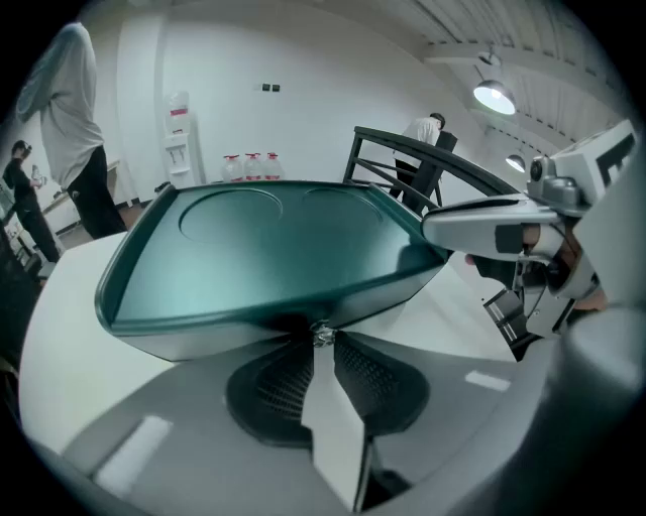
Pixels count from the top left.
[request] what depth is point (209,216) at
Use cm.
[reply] 11.4
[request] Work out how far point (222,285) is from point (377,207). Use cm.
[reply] 17.4
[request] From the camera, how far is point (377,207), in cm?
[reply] 17.3
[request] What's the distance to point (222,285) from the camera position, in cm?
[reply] 7.4
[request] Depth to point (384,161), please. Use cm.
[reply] 189.3
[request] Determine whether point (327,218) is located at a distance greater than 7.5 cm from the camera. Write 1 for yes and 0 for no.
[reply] 1
